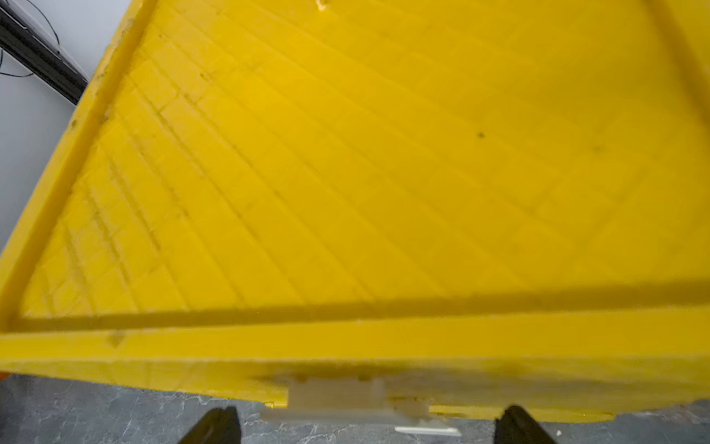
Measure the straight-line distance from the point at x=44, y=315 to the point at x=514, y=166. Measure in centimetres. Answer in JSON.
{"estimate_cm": 12}
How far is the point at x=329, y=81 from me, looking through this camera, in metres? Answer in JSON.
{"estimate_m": 0.10}
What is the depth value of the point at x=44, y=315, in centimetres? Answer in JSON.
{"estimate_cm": 10}
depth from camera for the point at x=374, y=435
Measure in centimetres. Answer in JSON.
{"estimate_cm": 26}
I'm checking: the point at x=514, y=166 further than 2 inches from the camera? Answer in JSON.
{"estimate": true}
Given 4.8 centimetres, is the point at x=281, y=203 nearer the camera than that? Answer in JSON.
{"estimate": false}
